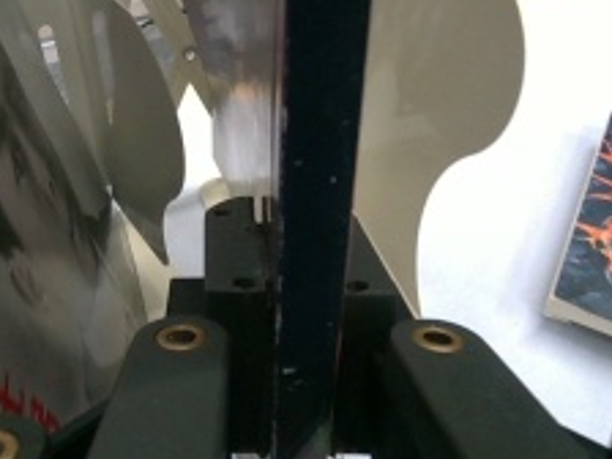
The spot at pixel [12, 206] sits 160 mm from the camera.
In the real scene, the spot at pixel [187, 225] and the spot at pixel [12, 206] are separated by 191 mm, point to point.
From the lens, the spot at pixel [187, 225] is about 351 mm away.
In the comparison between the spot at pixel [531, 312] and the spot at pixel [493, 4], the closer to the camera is the spot at pixel [493, 4].
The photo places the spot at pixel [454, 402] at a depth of 66 mm.
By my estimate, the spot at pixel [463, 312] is 328 mm from the camera.
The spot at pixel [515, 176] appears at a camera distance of 411 mm.
